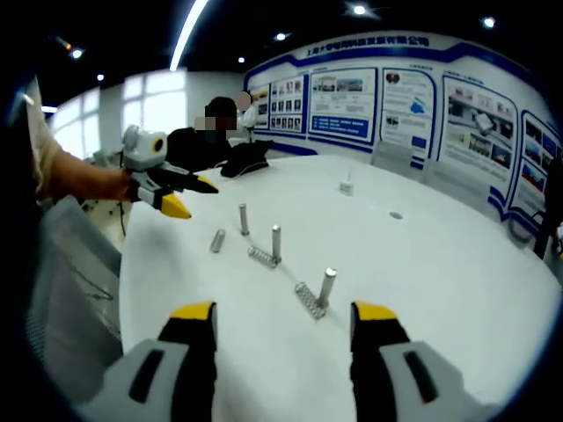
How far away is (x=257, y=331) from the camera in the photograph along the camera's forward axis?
0.170m

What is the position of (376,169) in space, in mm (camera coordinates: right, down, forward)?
(516, -268, 918)

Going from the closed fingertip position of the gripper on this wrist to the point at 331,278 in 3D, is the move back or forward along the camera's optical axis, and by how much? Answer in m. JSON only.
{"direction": "forward", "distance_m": 0.051}

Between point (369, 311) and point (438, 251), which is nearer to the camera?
point (369, 311)

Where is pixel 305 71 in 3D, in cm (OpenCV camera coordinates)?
(34.6, -237.8, 232.2)

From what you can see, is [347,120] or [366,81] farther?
[347,120]

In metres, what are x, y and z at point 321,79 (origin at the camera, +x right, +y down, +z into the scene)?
(0.555, -2.065, 2.175)

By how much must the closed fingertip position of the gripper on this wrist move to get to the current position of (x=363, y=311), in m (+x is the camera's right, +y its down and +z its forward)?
(0.041, -0.008, -0.038)

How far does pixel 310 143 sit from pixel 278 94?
130.0cm

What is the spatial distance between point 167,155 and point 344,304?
122.0 cm

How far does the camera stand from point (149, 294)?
0.188m

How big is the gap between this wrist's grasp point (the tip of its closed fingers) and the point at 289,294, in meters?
0.100

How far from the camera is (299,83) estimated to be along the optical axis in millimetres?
2518

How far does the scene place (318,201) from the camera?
0.471 metres

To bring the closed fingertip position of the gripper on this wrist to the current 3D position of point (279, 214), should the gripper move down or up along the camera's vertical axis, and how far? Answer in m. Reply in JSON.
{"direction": "up", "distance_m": 0.069}

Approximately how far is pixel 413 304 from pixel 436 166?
0.907 meters

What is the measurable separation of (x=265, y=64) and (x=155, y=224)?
4.273m

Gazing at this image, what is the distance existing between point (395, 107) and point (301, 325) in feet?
7.524

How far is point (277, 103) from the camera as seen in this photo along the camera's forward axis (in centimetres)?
311.2

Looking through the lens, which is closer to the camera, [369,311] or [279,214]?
[369,311]

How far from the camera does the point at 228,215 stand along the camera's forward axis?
0.391 metres

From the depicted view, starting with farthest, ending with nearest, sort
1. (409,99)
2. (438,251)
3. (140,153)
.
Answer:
(409,99), (438,251), (140,153)

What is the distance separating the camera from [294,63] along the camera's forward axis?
7.990 feet

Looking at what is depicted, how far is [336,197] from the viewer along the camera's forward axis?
509mm

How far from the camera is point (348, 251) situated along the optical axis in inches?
11.71

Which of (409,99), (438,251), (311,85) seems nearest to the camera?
(438,251)

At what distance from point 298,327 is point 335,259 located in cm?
13.2
